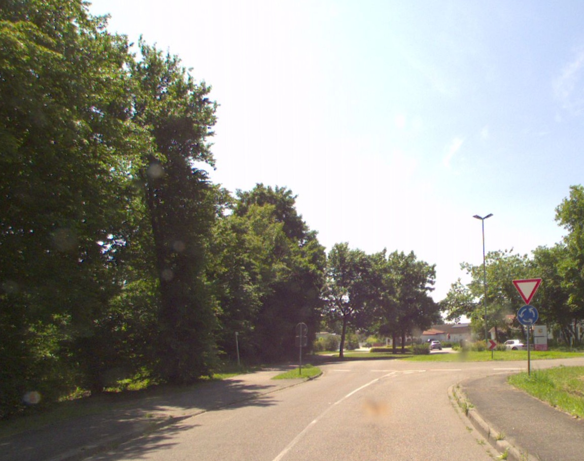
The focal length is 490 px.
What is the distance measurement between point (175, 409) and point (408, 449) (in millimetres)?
8036

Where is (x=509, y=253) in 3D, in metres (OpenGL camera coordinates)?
(23.45, -2.10, -50.69)

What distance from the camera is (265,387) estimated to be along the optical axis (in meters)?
18.1

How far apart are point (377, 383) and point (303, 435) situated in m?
9.82

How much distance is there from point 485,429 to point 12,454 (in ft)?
23.7

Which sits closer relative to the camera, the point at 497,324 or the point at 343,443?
the point at 343,443

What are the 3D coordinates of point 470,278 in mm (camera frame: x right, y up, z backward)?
(22286, -5489, -58811)

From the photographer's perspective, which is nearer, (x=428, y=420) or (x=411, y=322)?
(x=428, y=420)

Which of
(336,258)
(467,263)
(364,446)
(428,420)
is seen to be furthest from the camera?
(467,263)

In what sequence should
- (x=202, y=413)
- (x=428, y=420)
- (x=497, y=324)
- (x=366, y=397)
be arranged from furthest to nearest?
(x=497, y=324) > (x=366, y=397) > (x=202, y=413) > (x=428, y=420)

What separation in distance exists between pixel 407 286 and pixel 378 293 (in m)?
18.5

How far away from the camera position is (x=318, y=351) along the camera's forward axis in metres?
68.6

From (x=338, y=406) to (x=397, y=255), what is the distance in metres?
51.4

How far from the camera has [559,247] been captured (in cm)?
4735

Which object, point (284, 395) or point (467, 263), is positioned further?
point (467, 263)

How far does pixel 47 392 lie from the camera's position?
45.6 ft

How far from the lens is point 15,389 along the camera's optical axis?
1300 cm

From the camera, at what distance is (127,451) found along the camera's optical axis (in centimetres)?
768

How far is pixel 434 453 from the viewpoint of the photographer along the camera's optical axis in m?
6.06

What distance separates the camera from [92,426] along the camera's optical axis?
10.0 meters

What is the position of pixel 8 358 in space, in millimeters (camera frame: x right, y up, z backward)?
(-6746, -3142, -12714)

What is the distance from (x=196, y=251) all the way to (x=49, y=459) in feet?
46.9

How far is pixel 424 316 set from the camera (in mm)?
61989
